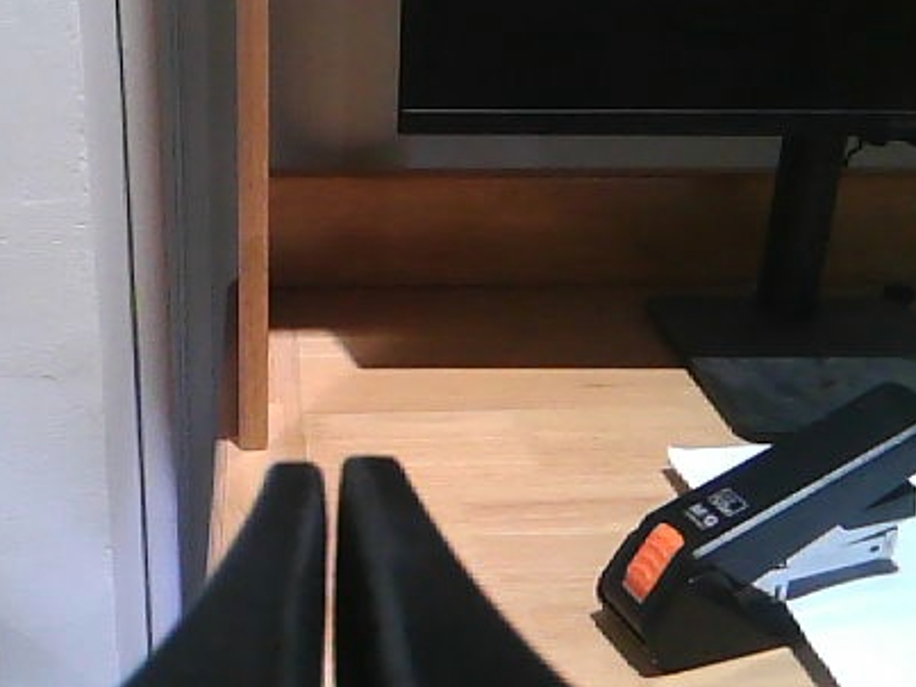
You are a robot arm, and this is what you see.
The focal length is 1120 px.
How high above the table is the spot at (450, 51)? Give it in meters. 0.198m
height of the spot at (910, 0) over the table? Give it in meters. 0.222m
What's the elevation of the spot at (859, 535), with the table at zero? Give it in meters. 0.034m
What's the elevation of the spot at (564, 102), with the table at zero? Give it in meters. 0.172m
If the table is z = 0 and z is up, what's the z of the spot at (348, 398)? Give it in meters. 0.000m
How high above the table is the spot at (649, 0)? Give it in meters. 0.223m
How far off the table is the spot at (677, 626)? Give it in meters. 0.017m
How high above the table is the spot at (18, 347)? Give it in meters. 0.066m
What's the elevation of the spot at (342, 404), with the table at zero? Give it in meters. 0.000m
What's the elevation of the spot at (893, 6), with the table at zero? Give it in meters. 0.220m
